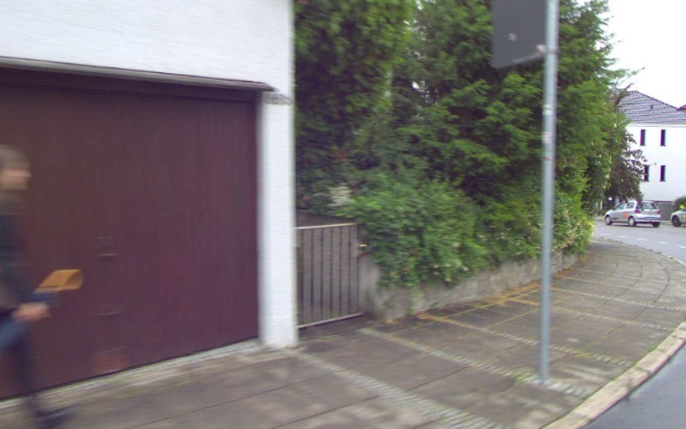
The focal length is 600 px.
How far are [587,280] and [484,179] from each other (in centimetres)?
343

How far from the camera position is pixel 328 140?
7.60 meters

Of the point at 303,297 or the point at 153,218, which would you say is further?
the point at 303,297

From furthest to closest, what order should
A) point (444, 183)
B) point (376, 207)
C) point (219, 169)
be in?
1. point (444, 183)
2. point (376, 207)
3. point (219, 169)

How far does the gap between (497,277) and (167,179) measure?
5.85m

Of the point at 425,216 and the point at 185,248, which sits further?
the point at 425,216

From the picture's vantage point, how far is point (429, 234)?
277 inches

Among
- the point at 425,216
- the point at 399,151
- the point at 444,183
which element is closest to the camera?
the point at 425,216

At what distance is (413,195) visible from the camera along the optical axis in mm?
6951

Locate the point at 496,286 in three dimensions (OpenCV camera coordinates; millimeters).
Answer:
(2253, 1027, 9140)

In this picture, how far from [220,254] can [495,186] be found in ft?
16.4

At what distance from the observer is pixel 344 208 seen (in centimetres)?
701

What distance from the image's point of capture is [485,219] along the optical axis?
8565 millimetres

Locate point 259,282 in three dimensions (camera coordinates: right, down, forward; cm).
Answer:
(-77, 60, 544)

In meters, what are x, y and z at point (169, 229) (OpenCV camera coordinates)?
(-1.40, 0.12, 4.74)

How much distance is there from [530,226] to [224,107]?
6649 millimetres

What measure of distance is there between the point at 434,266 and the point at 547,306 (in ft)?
6.78

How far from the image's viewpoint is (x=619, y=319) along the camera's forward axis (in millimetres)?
7847

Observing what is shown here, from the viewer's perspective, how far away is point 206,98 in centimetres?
499

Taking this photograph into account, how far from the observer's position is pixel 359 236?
6813 mm

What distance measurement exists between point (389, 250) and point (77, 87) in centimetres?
365

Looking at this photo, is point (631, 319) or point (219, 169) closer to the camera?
point (219, 169)

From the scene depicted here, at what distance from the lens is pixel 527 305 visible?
834 cm
